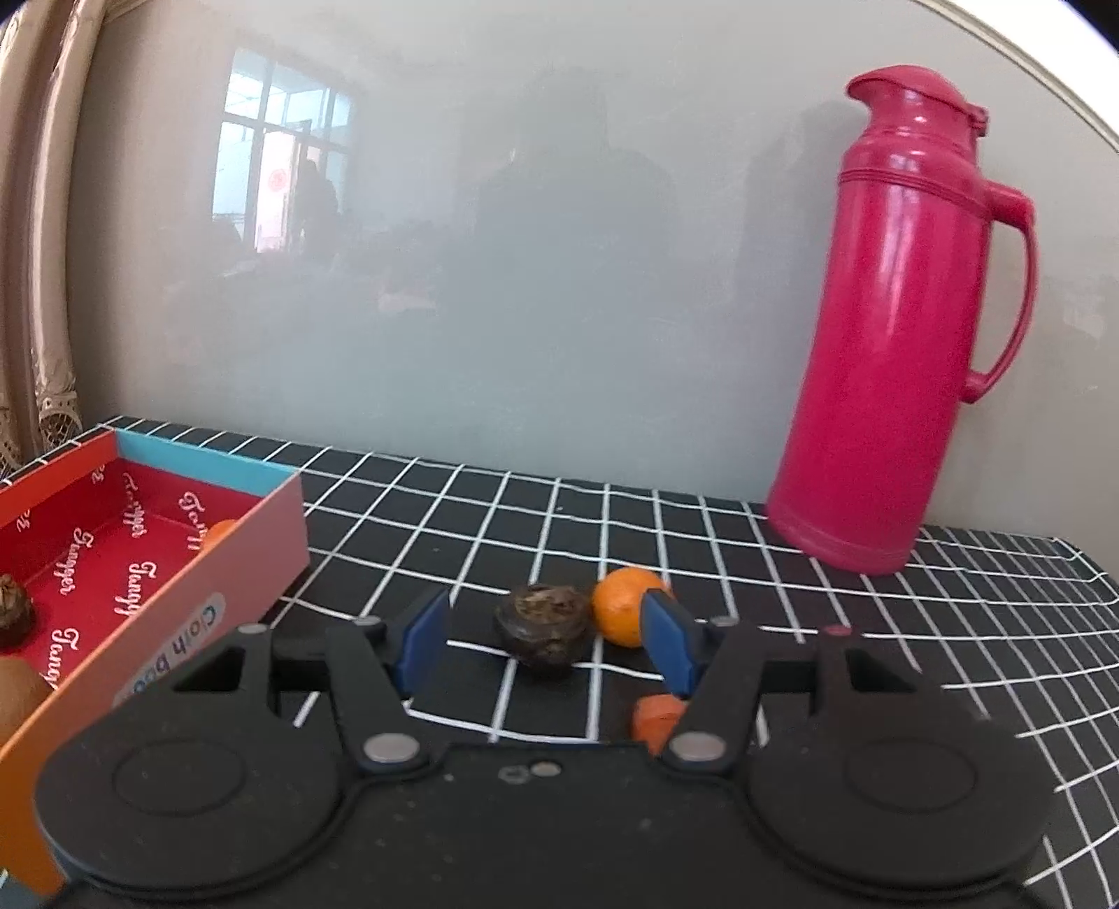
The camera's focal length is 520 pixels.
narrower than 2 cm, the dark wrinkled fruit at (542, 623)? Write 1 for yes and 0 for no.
0
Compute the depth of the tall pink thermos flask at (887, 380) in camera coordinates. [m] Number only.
0.287
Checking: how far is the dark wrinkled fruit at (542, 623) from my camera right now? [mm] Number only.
220
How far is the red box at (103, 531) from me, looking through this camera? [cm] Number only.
24.4
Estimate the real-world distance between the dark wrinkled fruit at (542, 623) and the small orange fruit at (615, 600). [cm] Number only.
3.6
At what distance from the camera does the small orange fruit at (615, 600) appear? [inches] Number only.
9.1
